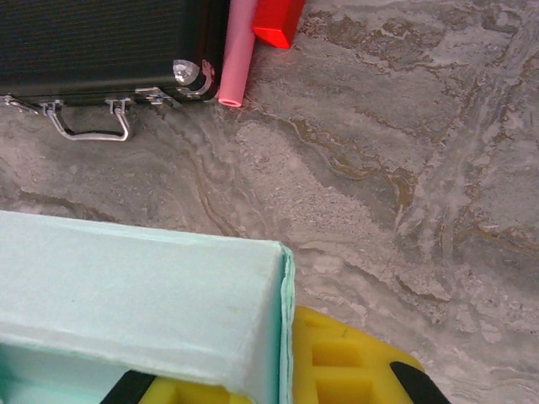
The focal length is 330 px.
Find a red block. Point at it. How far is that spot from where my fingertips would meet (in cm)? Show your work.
Where the fingertips would meet: pixel (274, 326), depth ≈ 9.3 cm
Red block: pixel (275, 20), depth ≈ 28.1 cm
Forward = object depth − fingertip depth = 28.1 − 9.3 = 18.8 cm
Right of the fingertips ≈ 0.3 cm
Down from the fingertips ≈ -19.2 cm
Distance = √(forward² + right² + down²) = √(18.8² + 0.3² + (-19.2)²) = 26.9 cm
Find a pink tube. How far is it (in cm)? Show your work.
Location: (240, 35)
Edges: (225, 50), (251, 54)
Apparent span = √((251 − 225)² + (54 − 50)²) = 26 px
Physical span ≈ 2.4 cm
Distance = focal length × physical span ÷ apparent span = 330 × 2.4 ÷ 26 = 30.5 cm
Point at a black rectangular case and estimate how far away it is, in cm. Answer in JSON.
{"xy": [119, 54], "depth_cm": 28.8}
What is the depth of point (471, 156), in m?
0.25
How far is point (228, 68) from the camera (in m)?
0.30
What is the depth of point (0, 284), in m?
0.07
